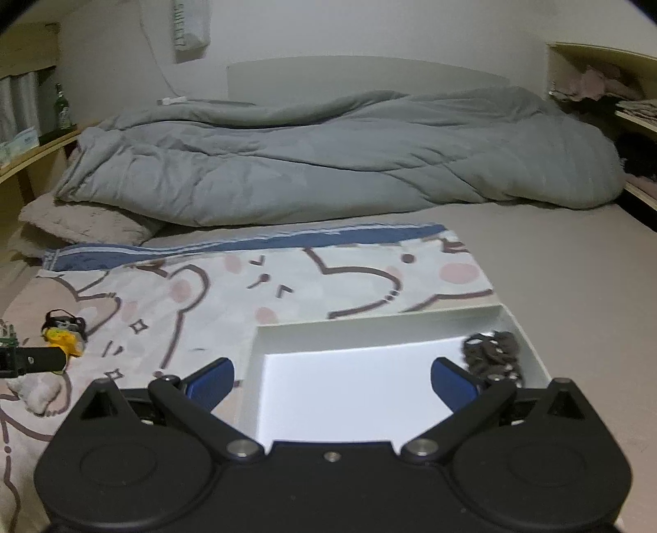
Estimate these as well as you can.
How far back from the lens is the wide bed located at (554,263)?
51.8 cm

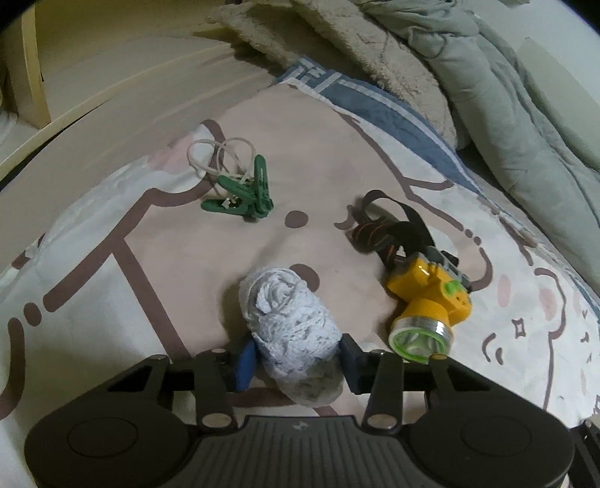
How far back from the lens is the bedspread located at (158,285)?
15.2 cm

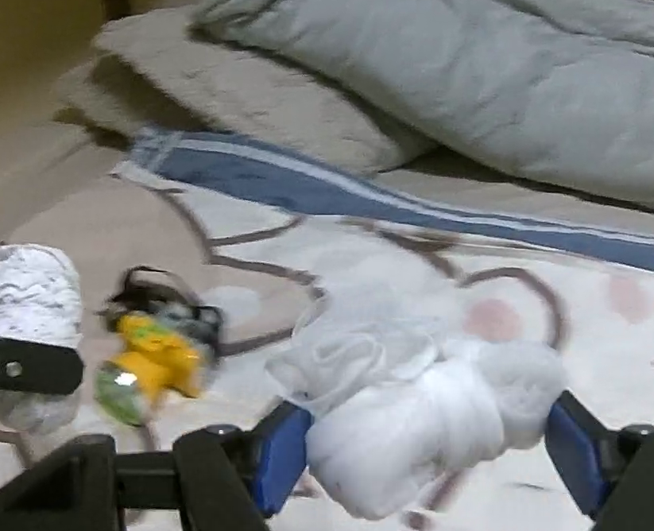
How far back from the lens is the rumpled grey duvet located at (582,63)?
59.2 cm

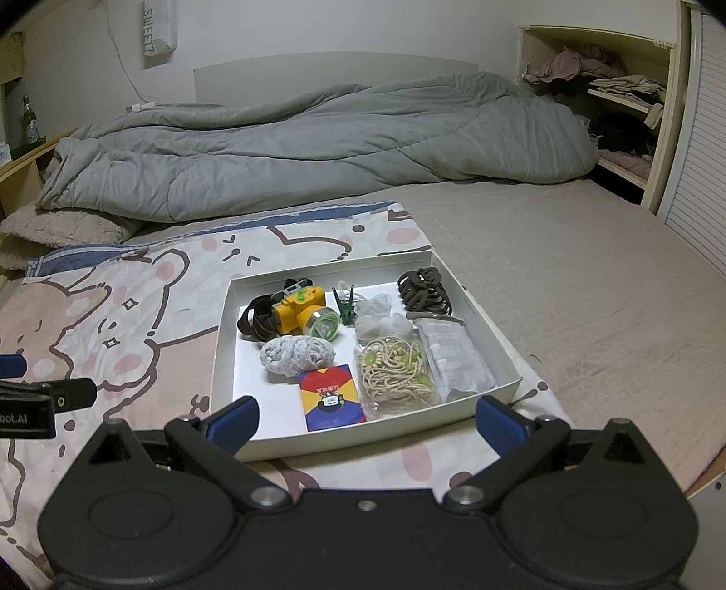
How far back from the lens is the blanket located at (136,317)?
47.2 cm

